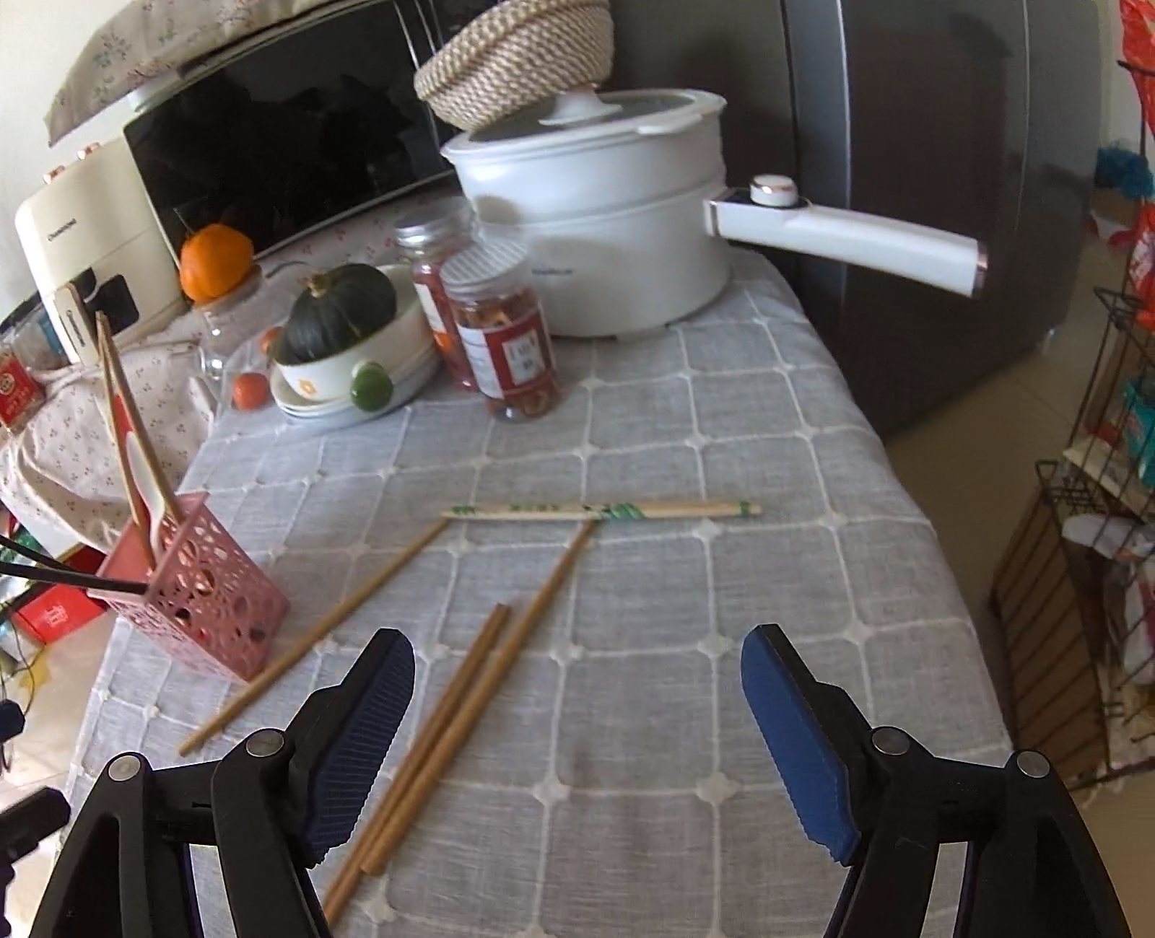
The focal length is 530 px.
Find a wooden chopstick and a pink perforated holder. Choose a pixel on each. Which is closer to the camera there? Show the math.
Wooden chopstick: pixel (611, 509), depth ≈ 30.1 cm
Pink perforated holder: pixel (210, 607), depth ≈ 24.0 cm
Comparison: 24.0 < 30.1
Closer to the camera: pink perforated holder
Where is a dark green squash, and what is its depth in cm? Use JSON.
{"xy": [343, 304], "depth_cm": 37.3}
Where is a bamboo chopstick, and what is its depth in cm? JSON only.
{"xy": [266, 679], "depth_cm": 26.1}
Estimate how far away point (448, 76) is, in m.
0.31
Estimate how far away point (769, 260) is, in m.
0.50
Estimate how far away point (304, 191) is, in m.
0.48
